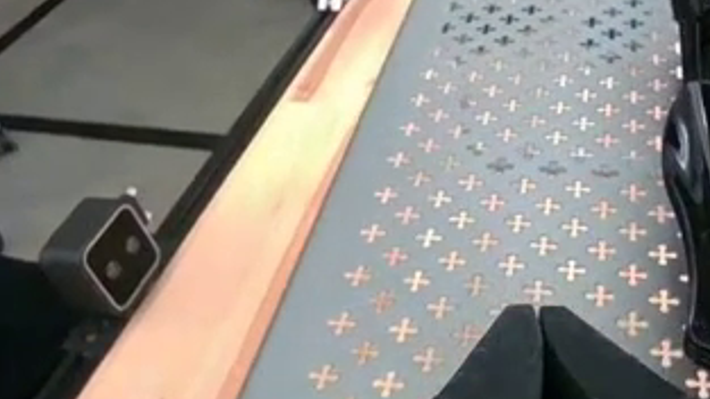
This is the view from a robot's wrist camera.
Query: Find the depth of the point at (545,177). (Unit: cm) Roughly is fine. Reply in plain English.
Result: Relative to the camera, the point at (545,177) sits at a depth of 22 cm.
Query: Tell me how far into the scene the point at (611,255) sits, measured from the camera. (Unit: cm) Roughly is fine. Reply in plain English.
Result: The point at (611,255) appears at a camera distance of 19 cm.
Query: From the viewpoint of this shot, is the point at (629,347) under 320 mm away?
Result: yes
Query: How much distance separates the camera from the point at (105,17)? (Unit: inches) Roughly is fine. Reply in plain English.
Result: The point at (105,17) sits 104 in from the camera.
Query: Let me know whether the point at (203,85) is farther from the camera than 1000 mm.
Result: yes
